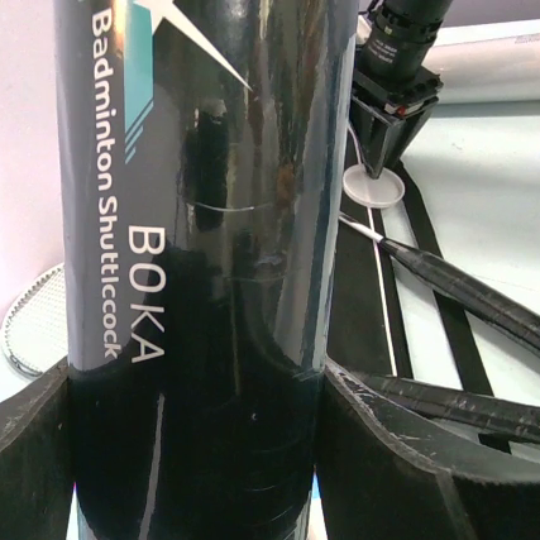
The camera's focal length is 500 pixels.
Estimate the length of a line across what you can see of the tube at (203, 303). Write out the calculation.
Real size ~ 5.7 cm
Endpoints: (67, 303), (328, 303)
Apparent size = 328 - 67 = 261 px
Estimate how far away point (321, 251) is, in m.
0.10
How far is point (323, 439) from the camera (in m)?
0.12
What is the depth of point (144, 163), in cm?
8.8
